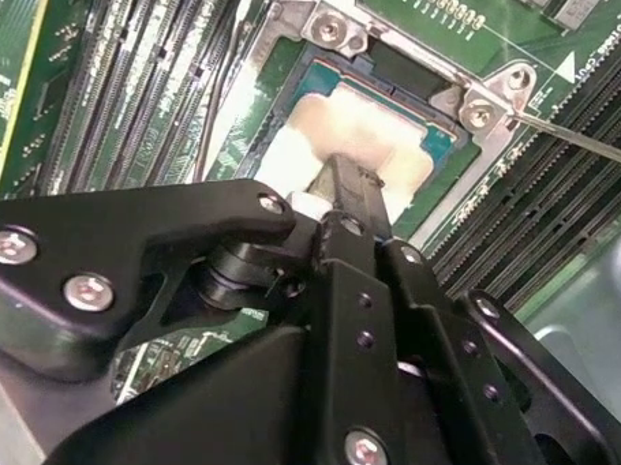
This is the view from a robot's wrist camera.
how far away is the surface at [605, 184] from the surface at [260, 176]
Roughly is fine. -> 10 cm
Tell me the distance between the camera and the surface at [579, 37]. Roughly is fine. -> 14 cm
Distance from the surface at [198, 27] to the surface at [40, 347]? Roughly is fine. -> 10 cm
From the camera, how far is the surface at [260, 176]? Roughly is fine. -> 16 cm
